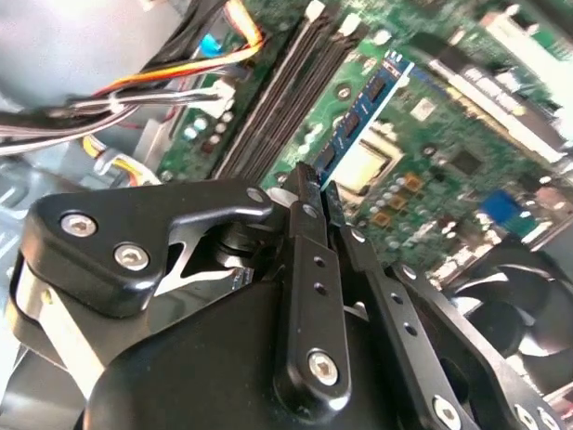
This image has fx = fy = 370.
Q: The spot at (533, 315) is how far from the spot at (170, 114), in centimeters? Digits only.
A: 26.1
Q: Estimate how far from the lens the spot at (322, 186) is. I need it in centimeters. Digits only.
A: 15.9
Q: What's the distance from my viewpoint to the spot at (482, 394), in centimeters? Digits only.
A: 8.8
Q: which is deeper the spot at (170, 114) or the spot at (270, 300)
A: spot at (170, 114)
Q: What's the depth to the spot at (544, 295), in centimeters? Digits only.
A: 21.1
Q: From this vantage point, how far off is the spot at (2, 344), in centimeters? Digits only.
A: 15.2
